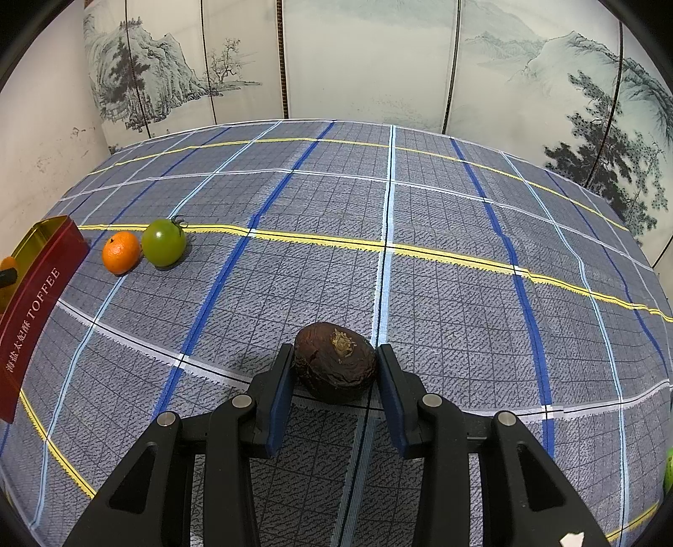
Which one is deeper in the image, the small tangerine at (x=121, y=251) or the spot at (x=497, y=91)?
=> The spot at (x=497, y=91)
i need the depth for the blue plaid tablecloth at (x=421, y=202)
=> 219 mm
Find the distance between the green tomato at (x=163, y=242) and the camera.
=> 151 mm
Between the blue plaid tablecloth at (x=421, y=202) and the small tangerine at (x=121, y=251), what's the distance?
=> 263 mm
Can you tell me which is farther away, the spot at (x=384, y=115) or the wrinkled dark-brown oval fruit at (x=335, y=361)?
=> The spot at (x=384, y=115)
